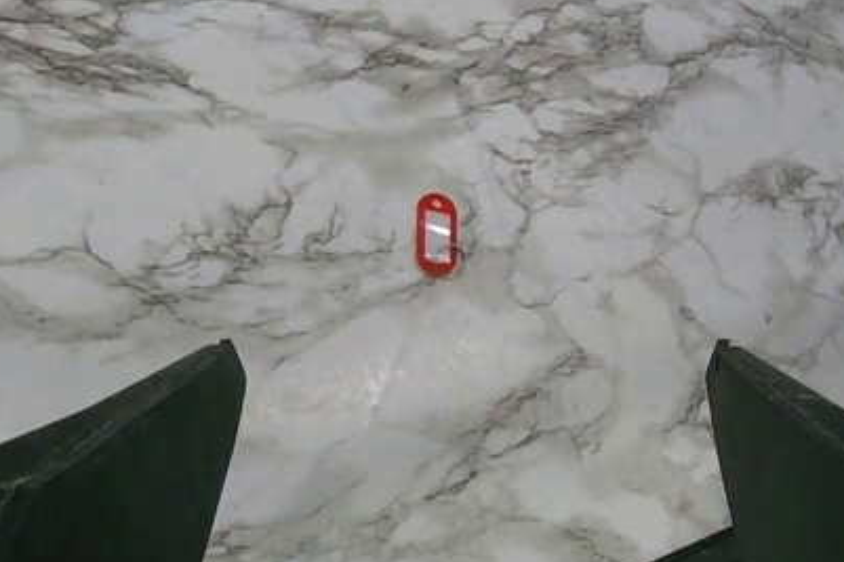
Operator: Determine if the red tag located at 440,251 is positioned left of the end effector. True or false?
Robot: true
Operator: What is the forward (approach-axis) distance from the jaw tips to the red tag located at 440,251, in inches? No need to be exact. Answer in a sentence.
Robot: In the pointing direction, the distance still to close between the jaws and the red tag located at 440,251 is 8 in.
